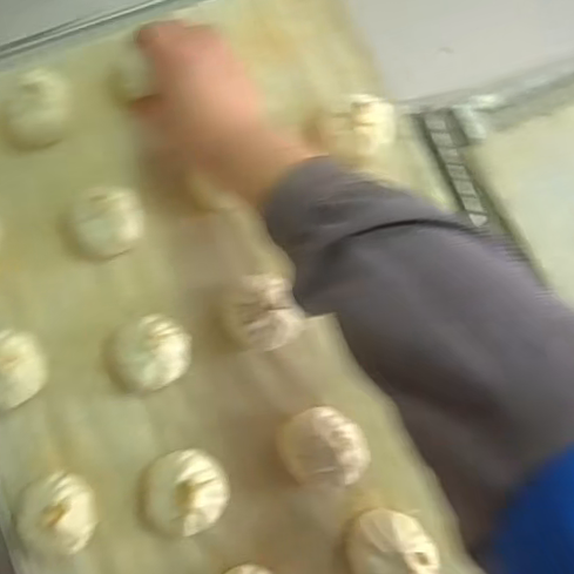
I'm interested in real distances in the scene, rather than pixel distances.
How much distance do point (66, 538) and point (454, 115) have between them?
42.3 centimetres

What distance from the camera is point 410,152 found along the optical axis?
0.559m

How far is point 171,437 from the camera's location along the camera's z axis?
1.573 ft

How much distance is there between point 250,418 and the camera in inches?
19.50

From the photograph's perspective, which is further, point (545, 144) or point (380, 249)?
point (545, 144)

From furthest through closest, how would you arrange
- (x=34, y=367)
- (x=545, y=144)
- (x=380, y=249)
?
(x=545, y=144), (x=34, y=367), (x=380, y=249)

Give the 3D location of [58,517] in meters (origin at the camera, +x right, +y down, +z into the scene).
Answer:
(-0.147, 0.147, 0.410)

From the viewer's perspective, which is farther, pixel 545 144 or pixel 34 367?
pixel 545 144

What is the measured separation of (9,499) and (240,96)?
0.322m

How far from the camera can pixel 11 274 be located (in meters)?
0.469

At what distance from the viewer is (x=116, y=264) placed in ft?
1.589

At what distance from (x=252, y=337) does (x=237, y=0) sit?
28.6 cm

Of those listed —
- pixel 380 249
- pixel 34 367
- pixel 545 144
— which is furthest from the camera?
pixel 545 144

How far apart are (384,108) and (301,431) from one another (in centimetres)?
24.9

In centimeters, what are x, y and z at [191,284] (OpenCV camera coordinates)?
(-7.6, -0.2, 50.6)

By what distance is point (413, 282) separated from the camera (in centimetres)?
31.1

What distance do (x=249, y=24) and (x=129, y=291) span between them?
24.8 centimetres

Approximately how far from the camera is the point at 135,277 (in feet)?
1.599

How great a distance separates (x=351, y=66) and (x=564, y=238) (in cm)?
20.7

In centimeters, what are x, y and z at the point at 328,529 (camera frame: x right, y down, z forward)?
(2.3, 16.8, 49.0)

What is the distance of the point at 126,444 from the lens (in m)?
0.473

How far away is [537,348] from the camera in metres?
0.278
